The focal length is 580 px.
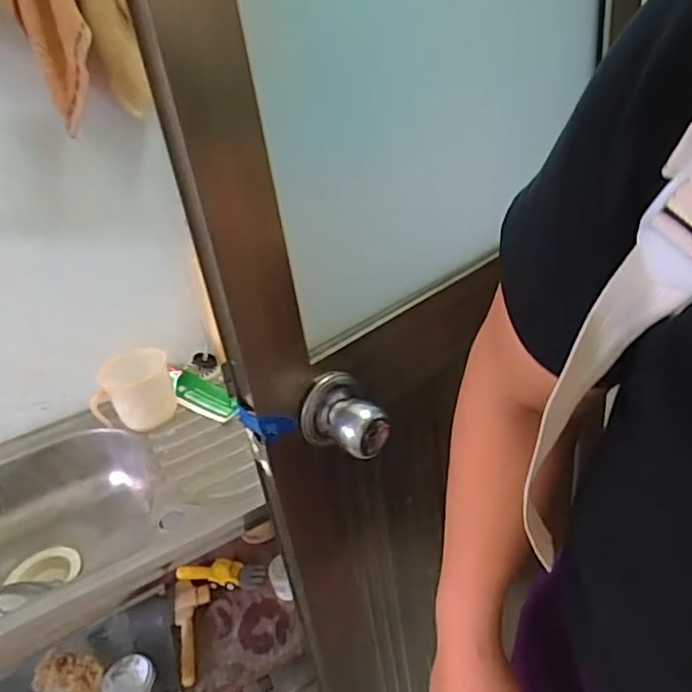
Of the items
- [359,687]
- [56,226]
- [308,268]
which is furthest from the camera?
[359,687]

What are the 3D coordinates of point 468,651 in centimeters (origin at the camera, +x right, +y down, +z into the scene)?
(8.9, 21.9, 42.3)

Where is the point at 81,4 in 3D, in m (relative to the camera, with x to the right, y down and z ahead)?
(-0.324, -0.422, 0.719)

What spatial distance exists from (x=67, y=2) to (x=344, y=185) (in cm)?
44.7

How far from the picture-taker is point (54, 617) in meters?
0.662

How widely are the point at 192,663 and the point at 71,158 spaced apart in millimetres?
756

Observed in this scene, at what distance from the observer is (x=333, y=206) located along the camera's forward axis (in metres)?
0.584

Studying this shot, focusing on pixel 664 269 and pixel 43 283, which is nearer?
pixel 664 269

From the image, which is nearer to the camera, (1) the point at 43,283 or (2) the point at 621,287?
(2) the point at 621,287

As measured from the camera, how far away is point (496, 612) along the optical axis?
1.365 feet

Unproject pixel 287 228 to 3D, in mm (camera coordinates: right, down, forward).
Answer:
(-61, -124, 608)

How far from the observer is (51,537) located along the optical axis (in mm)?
905

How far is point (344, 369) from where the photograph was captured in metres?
0.551

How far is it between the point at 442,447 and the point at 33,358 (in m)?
0.650

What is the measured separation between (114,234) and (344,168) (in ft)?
1.589

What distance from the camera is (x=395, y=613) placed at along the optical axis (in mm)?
819

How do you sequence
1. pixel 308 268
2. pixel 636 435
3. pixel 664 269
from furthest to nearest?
1. pixel 308 268
2. pixel 636 435
3. pixel 664 269

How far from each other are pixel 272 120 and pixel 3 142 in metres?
0.505

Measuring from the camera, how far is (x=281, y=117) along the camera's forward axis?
0.464m

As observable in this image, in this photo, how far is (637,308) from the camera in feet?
0.693

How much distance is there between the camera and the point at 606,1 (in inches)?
25.34

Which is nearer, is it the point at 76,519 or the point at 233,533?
the point at 233,533

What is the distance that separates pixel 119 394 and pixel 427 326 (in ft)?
1.630
